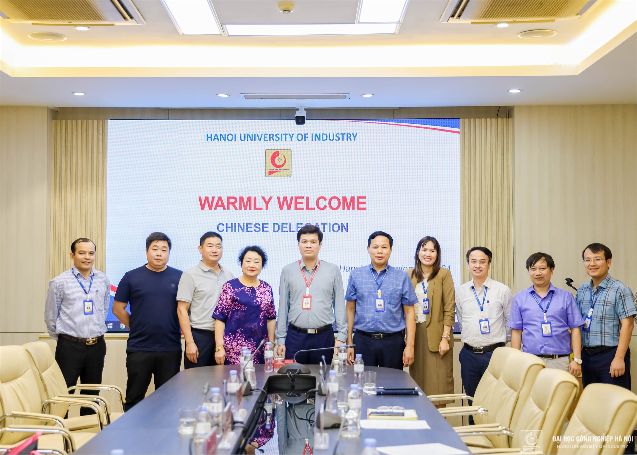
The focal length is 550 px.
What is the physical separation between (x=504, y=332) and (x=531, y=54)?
8.63 ft

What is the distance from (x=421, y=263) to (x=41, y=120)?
14.7 feet

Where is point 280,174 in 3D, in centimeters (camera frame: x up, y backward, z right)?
(61, -638, -44)

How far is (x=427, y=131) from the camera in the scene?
20.9 ft

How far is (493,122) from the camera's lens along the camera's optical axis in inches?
250

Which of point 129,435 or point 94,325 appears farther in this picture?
point 94,325

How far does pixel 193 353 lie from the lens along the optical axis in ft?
15.9

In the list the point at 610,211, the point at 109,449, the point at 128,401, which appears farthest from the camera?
the point at 610,211

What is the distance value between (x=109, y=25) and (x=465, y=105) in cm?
381

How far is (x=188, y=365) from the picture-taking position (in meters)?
5.16

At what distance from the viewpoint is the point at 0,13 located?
421 centimetres

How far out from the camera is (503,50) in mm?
5262

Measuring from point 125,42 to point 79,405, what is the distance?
3211 millimetres

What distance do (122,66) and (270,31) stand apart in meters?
1.51

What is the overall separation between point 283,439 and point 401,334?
2.41 m

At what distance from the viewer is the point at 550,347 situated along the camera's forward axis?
4.75m

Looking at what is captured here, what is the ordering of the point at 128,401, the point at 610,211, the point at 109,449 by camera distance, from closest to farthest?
the point at 109,449, the point at 128,401, the point at 610,211

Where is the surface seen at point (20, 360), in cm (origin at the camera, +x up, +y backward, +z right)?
(-91, -381, -205)

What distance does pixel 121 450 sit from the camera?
2248mm

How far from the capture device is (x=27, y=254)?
6.18m

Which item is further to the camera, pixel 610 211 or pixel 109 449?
pixel 610 211

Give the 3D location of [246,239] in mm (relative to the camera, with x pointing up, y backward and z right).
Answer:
(-143, -6352, -822)

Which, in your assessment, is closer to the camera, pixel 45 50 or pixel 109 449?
pixel 109 449
